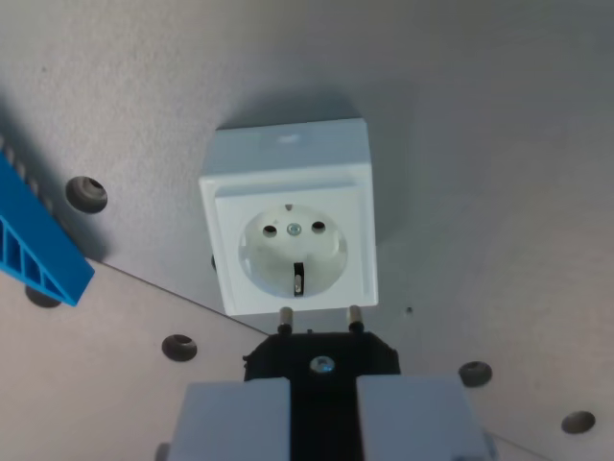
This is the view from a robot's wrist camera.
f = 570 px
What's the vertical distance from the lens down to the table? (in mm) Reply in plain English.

The camera is at 230 mm.

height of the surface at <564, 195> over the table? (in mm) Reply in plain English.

Its height is 0 mm.

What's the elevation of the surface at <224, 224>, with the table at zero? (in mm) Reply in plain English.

It's 47 mm up.

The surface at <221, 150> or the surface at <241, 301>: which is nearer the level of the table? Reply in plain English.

The surface at <221, 150> is lower.

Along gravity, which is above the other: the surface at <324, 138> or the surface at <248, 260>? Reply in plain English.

The surface at <248, 260> is higher.

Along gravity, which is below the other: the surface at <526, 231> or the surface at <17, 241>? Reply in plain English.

The surface at <526, 231> is lower.

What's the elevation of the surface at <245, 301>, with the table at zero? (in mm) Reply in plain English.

Its height is 47 mm.

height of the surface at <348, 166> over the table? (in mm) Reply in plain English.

It's 43 mm up.

